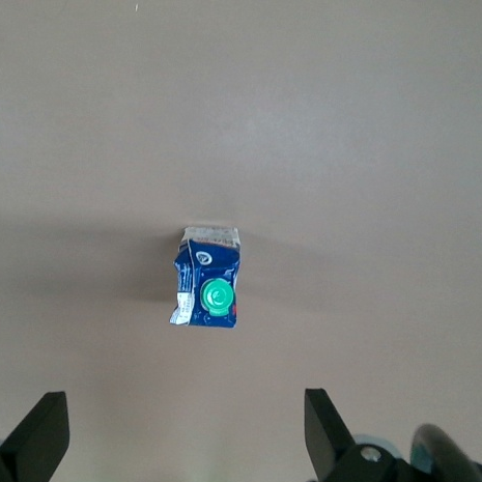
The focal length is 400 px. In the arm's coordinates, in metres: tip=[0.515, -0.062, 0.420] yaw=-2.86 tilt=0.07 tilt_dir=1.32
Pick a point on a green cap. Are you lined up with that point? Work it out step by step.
Green cap: pixel (216, 290)
Going straight down, the gripper lands at: (207, 270)
Gap right in the image ≈ 0.008 m
Gap up in the image ≈ -0.019 m
Image right, in the arm's axes = (cos(yaw), sin(yaw)) = (cos(-2.86), sin(-2.86)) = (-0.961, -0.278)
Image up, in the arm's axes = (-sin(yaw), cos(yaw)) = (0.278, -0.961)
Move = gap right × image right + gap up × image up = 0.008 × (-0.961, -0.278) + (-0.019) × (0.278, -0.961) = (-0.013, 0.016) m
Goal = tip + move = (0.515, -0.062) + (-0.013, 0.016) = (0.502, -0.046) m
Length of the move = √((-0.013)² + 0.016²) = 0.021 m
Lined up (within 0.02 m)? 0.021 ≥ 0.02, so no
